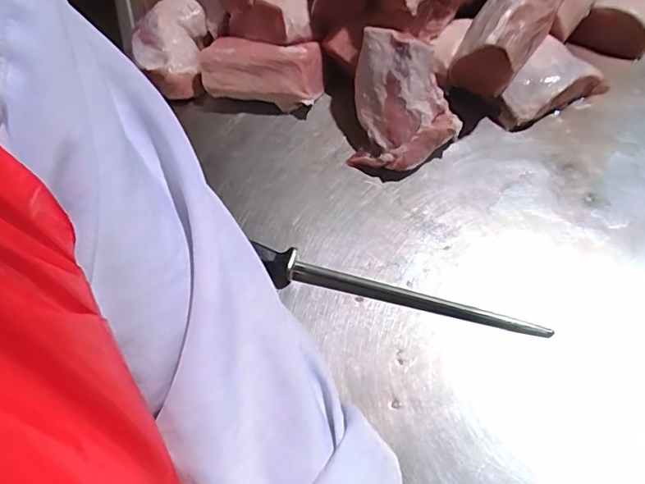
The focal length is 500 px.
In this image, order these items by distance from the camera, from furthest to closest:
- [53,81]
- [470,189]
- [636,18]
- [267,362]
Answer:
[636,18]
[470,189]
[267,362]
[53,81]

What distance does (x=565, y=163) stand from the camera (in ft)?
2.25

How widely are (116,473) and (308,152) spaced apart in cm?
56.3

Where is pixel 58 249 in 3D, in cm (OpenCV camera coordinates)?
(-8.8, 0.3, 16.7)

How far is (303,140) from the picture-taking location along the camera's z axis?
0.72 m

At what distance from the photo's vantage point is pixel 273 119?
0.73 m

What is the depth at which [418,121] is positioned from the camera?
0.64 metres

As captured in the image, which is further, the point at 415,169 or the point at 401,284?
the point at 415,169

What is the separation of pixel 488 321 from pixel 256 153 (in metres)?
0.38

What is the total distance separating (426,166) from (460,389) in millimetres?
302

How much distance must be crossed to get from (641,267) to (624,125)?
0.24 metres

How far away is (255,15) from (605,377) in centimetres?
64.0

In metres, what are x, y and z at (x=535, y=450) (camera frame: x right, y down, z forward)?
(0.217, 0.213, 0.510)

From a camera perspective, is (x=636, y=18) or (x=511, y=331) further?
(x=636, y=18)

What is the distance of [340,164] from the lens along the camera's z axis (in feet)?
2.28

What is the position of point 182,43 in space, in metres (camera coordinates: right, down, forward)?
(-0.208, -0.295, 0.746)

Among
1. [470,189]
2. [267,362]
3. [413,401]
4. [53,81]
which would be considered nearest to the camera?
[53,81]

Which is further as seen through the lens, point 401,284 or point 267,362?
point 401,284

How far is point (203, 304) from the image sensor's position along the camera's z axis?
231mm

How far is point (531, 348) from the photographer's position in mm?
557

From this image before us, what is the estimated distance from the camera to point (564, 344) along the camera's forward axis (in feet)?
1.83

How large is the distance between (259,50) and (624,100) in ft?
1.82

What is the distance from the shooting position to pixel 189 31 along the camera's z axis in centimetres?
76.0
